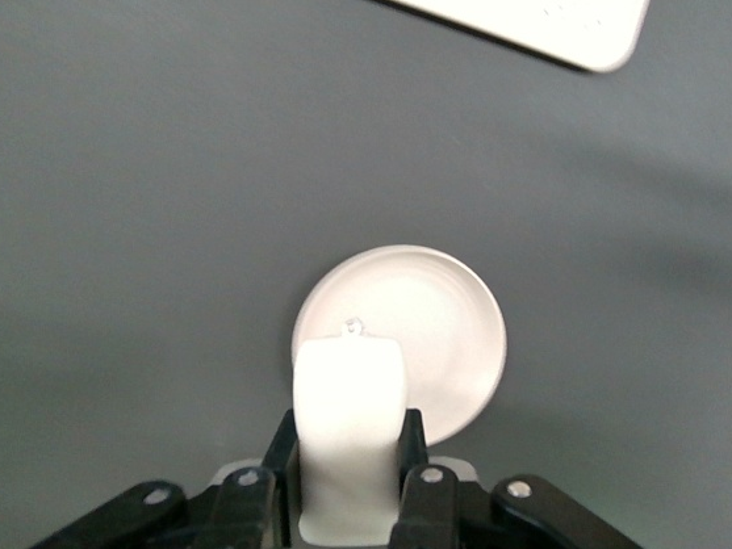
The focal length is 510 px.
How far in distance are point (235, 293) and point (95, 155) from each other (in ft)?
0.55

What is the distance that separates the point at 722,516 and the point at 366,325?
1.599 feet

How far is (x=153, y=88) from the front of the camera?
43.3 cm

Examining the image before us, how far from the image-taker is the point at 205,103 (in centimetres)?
44.0

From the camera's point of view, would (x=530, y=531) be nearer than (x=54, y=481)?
Yes

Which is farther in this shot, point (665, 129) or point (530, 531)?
point (665, 129)

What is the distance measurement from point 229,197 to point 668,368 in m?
0.48

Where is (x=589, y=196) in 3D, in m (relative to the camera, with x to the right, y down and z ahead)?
(0.219, -0.077, 0.489)

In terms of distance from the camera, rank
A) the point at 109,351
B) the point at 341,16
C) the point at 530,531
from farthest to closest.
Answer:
the point at 109,351 > the point at 341,16 > the point at 530,531

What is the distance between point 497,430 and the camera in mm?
526

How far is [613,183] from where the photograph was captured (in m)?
0.49

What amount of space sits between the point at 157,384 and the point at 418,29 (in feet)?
1.32

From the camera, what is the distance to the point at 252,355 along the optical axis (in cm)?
48.6

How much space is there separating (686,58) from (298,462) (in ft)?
1.75

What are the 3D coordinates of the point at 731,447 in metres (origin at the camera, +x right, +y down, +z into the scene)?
(0.416, 0.197, 0.561)

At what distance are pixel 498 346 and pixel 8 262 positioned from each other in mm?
444

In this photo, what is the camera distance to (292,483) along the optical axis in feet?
0.45

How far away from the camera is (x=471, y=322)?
0.49 metres

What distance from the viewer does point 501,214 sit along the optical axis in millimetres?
484

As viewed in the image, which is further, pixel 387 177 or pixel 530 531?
pixel 387 177

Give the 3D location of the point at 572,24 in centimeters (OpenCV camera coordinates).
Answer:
(18.9, -22.9, 45.2)

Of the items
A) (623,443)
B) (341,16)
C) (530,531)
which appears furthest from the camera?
(623,443)

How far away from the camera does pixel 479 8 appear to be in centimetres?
44.2
